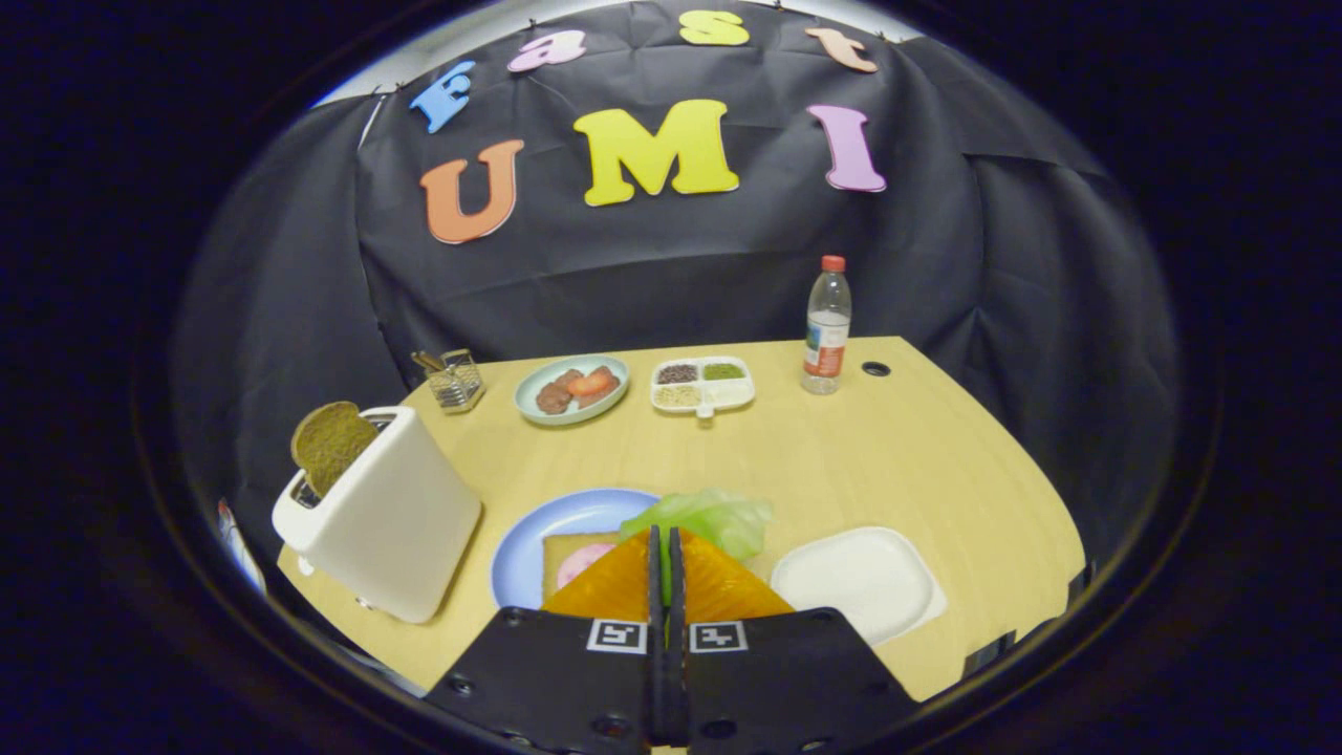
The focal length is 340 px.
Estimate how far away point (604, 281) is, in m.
0.73
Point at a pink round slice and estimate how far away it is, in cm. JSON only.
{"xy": [584, 557], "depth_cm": 23.2}
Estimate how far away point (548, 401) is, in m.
0.52
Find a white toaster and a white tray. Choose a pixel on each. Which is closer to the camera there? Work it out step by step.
White toaster: at (416, 525), depth ~ 20.6 cm
White tray: at (724, 394), depth ~ 49.7 cm
Depths: 20.6 < 49.7
Answer: white toaster
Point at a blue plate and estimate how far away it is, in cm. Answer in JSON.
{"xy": [593, 510], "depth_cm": 31.6}
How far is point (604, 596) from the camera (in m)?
0.08
